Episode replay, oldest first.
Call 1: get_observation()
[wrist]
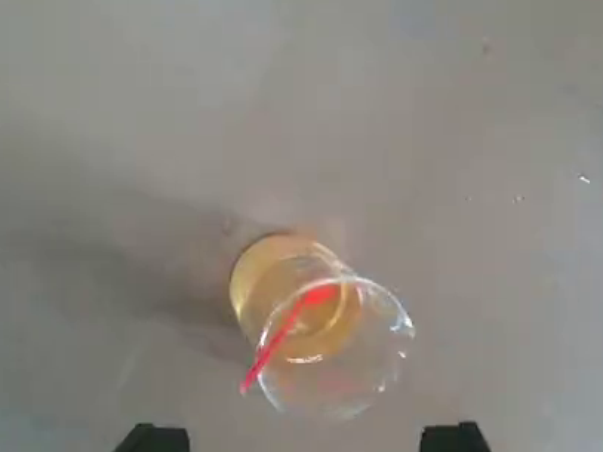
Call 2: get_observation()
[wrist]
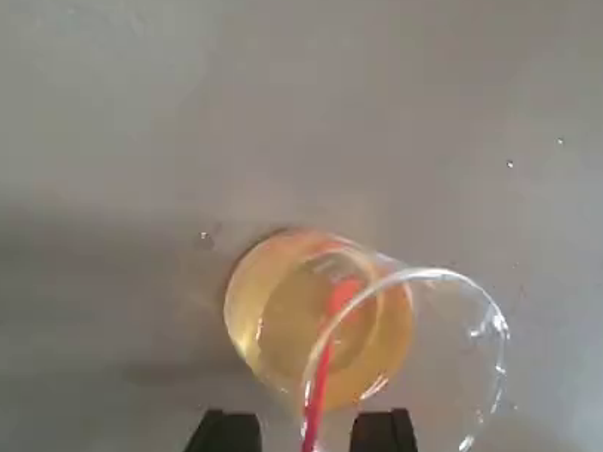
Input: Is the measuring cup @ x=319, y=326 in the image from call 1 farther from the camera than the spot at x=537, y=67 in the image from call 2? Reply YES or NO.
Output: YES.
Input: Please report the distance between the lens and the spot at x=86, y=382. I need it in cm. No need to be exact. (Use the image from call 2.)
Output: About 23 cm.
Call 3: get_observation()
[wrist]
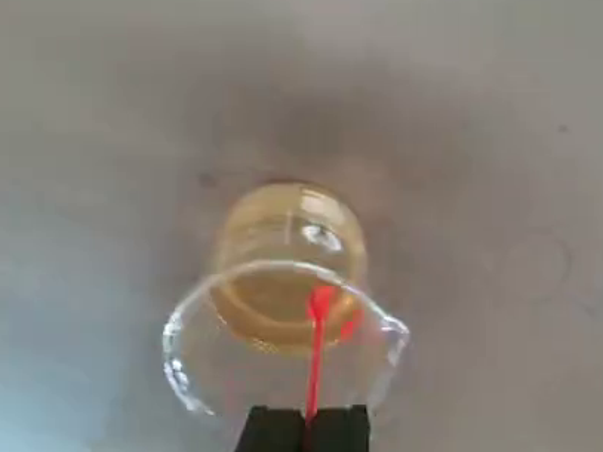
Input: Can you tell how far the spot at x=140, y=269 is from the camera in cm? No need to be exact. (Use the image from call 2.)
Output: About 23 cm.
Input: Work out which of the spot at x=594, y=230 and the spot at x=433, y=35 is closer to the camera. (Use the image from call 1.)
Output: The spot at x=433, y=35.
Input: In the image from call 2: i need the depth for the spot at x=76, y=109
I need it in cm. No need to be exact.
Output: About 22 cm.
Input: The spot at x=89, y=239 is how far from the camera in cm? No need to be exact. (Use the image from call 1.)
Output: About 32 cm.
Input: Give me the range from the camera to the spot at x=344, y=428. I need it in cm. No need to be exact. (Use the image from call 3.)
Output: About 12 cm.
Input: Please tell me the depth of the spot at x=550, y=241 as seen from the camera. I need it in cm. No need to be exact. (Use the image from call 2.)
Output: About 32 cm.
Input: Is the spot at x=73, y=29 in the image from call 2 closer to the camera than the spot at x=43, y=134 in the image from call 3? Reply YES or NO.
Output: YES.
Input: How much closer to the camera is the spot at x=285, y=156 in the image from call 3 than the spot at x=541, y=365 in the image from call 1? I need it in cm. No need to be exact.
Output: 17 cm.
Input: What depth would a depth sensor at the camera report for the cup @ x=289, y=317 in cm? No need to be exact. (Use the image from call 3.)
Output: About 27 cm.
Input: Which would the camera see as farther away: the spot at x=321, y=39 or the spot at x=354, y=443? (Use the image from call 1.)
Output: The spot at x=354, y=443.
